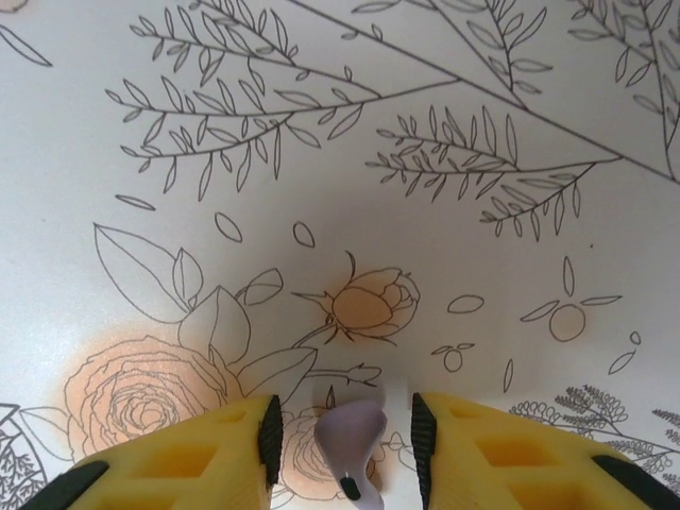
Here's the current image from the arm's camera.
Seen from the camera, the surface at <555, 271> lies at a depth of 94 millimetres.
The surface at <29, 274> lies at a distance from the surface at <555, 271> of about 114 millimetres.
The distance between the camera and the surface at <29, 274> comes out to 85 millimetres.
